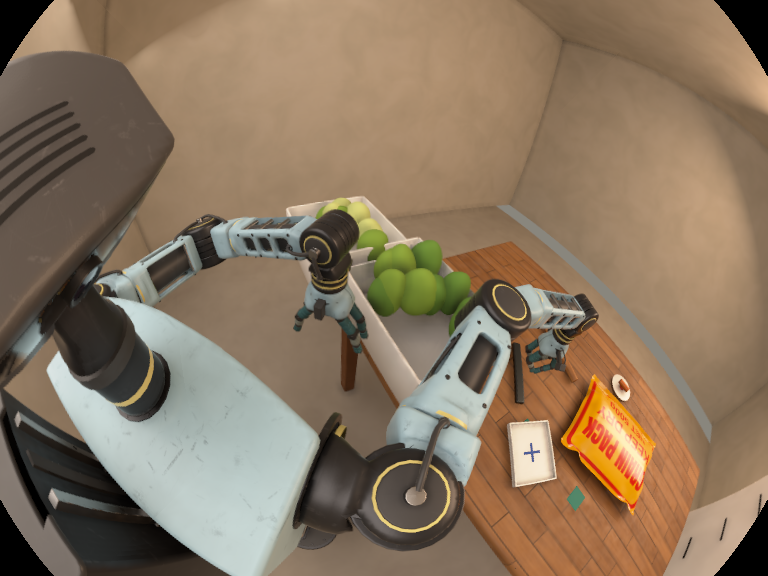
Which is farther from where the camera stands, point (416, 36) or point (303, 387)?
point (416, 36)

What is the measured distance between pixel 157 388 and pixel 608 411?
1026 millimetres

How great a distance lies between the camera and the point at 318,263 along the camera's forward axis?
0.356 metres

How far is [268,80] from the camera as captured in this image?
124.7 centimetres

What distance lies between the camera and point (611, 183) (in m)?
2.106

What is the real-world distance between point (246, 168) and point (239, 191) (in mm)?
191

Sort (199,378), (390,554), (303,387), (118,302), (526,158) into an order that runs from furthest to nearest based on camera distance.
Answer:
1. (526,158)
2. (303,387)
3. (390,554)
4. (118,302)
5. (199,378)

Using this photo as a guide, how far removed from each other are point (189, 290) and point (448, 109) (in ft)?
8.907

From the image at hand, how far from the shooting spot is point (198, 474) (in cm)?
11.6

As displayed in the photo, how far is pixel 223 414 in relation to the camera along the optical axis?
0.152 m

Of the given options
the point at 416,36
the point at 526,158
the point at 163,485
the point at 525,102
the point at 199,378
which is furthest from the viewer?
the point at 526,158

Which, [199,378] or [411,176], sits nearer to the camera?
[199,378]

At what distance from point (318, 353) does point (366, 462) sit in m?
1.381

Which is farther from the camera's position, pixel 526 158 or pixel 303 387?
pixel 526 158

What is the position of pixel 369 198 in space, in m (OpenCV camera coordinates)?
(-0.136, -0.840, 2.382)

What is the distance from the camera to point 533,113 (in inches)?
97.77

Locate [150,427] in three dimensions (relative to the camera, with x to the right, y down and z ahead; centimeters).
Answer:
(-17.9, 10.7, 12.5)

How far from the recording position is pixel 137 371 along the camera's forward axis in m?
0.120

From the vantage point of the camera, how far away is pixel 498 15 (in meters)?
1.372

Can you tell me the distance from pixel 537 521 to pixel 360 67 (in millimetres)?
2505

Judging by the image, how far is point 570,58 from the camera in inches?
70.57

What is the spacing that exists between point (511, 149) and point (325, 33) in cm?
259.4

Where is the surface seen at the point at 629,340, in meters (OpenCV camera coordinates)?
(2.581, 0.552, 1.886)
